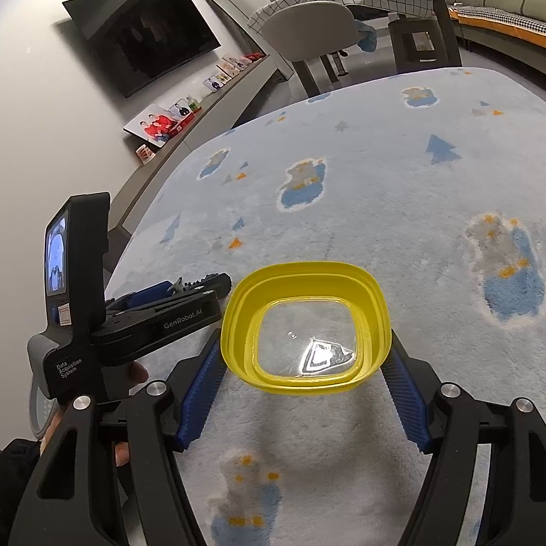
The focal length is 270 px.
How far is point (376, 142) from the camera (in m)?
0.275
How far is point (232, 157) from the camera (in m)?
0.412
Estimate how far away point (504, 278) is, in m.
0.139
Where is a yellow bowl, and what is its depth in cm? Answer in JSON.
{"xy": [345, 284], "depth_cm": 13.6}
